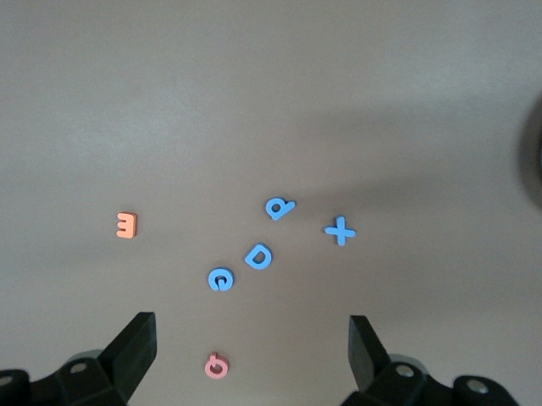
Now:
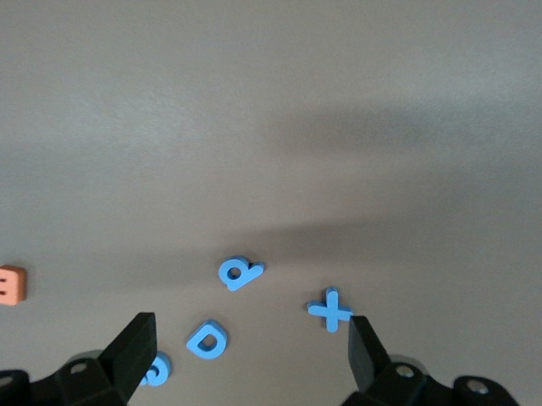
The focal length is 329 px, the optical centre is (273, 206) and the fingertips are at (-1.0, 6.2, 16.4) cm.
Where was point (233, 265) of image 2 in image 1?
[275, 202]
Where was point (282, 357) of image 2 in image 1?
[309, 266]
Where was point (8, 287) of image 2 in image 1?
[126, 225]
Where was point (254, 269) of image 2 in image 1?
[289, 204]
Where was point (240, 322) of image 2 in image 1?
[280, 242]
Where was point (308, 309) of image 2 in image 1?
[325, 230]
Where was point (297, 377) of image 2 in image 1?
[320, 280]
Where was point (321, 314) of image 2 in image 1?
[333, 233]
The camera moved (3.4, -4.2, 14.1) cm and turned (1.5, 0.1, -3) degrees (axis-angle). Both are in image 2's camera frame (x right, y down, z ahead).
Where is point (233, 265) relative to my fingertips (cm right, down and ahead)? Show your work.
Same point in image 1: (275, 202)
Lens distortion: small
Without the rotation = (275, 202) rotated by (-1.5, -0.1, 3) degrees = (274, 211)
Disparity in y = 211 − 265 = -54 px
Pixels from centre = 211 − 206 = 5 px
Depth = (focal length × move down − pixels from centre × move ahead) / disparity = (329 × (-4.2) − 5 × 14.1) / (-54) = (-1381.8 − 70.5) / (-54) = -1452.3 / (-54) = 26.9 cm
Right of the camera = (x − centre x) × depth / focal length = (233 − 273) × 26.9 / 329 = -3.3 cm
Down from the camera = (y − centre y) × depth / focal length = (265 − 206) × 26.9 / 329 = 4.8 cm
Offset = (right, down, depth) − fingertips = (-3.3, 4.8, 26.9) − (-1.0, 6.2, 16.4) = (-2.3, -1.4, 10.5) cm
Between the fingers? no
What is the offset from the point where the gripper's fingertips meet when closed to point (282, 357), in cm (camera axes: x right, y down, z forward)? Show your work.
Same point in image 1: (309, 266)
Lens distortion: small
Without the rotation = (309, 266) rotated by (-1.5, -0.1, 3) degrees = (305, 277)
Disparity in y = 277 − 357 = -80 px
Pixels from centre = 277 − 206 = 71 px
Depth = (focal length × move down − pixels from centre × move ahead) / disparity = (329 × (-4.2) − 71 × 14.1) / (-80) = (-1381.8 − 1001.1) / (-80) = -2382.9 / (-80) = 29.8 cm
Right of the camera = (x − centre x) × depth / focal length = (282 − 273) × 29.8 / 329 = 0.8 cm
Down from the camera = (y − centre y) × depth / focal length = (357 − 206) × 29.8 / 329 = 13.7 cm
Offset = (right, down, depth) − fingertips = (0.8, 13.7, 29.8) − (-1.0, 6.2, 16.4) = (1.8, 7.5, 13.4) cm
Between the fingers? no
